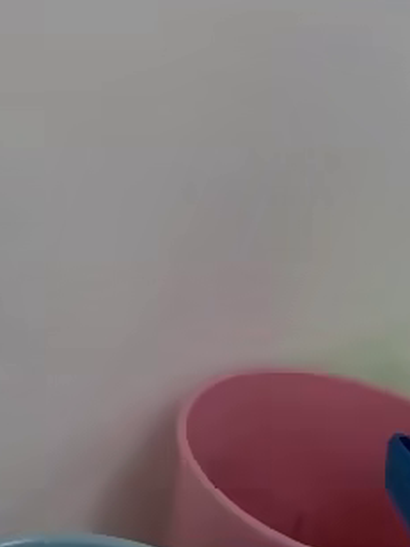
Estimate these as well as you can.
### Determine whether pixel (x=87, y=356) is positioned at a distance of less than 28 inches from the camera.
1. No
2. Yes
2. Yes

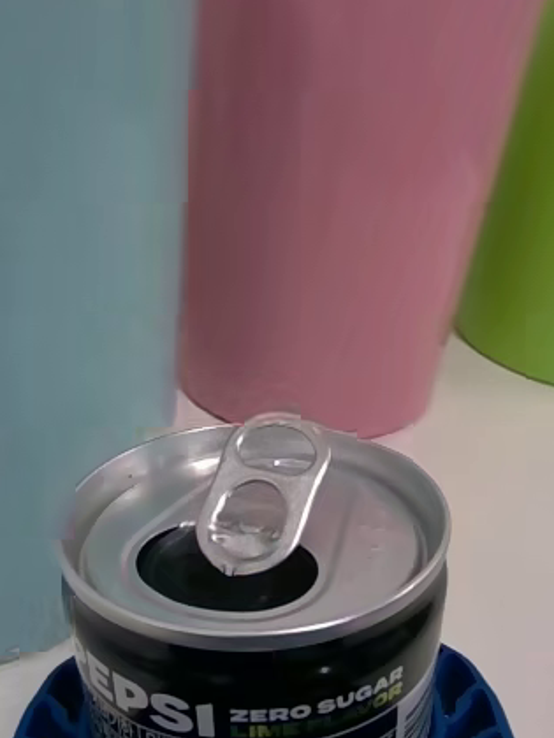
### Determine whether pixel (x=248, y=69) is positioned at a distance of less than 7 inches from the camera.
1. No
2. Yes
1. No

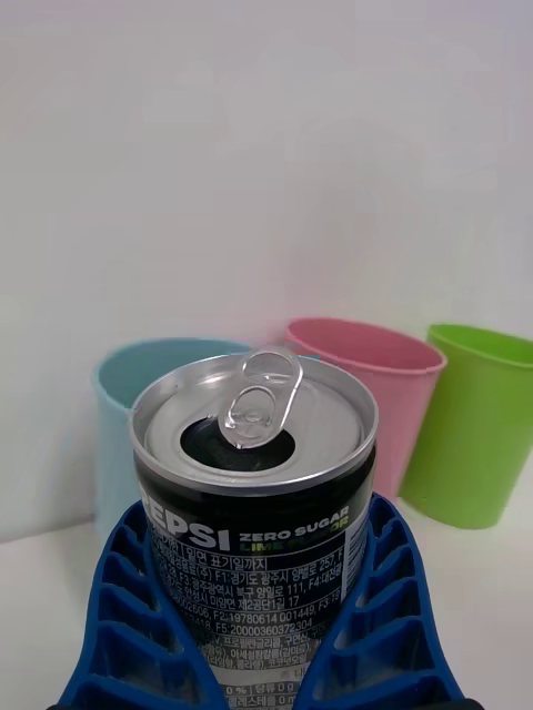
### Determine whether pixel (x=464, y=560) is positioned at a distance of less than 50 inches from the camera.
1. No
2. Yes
2. Yes

